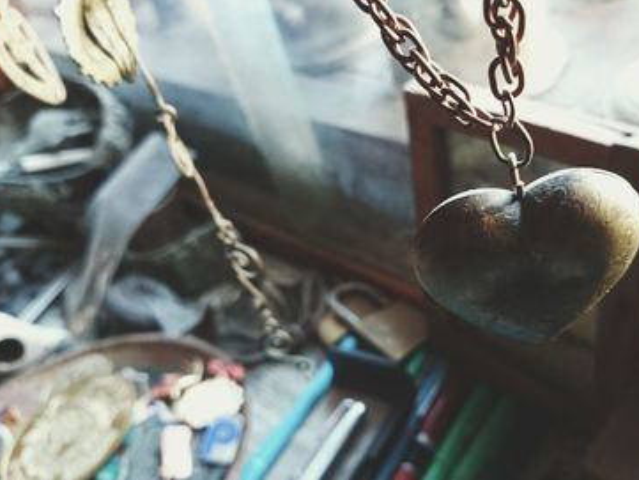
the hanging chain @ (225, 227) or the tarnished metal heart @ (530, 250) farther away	hanging chain
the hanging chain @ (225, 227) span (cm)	10.9
